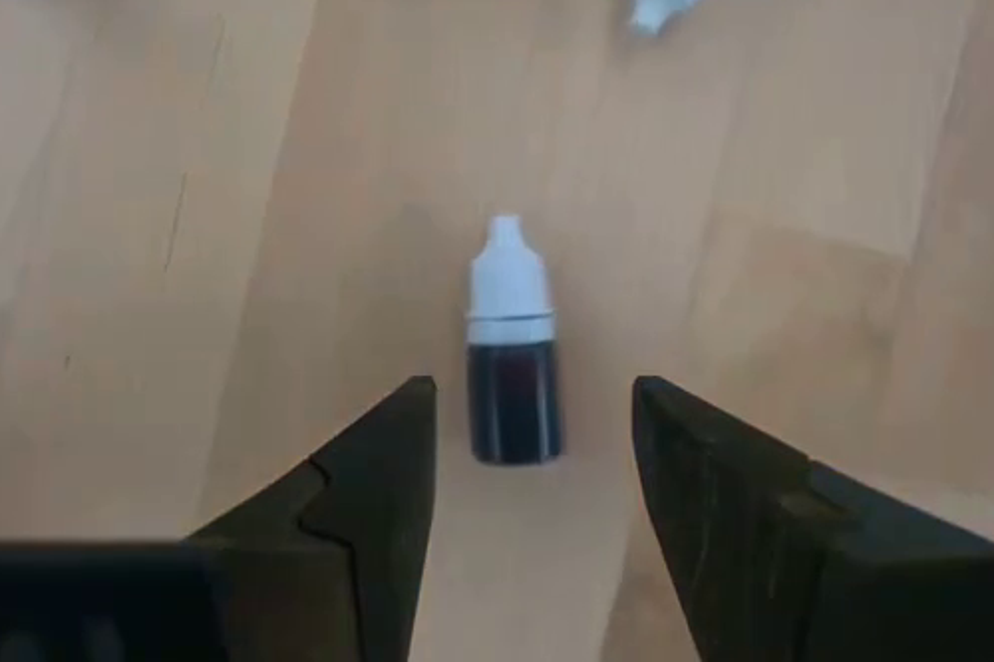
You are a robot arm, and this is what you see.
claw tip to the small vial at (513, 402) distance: 1.4cm
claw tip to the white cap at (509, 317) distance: 2.1cm
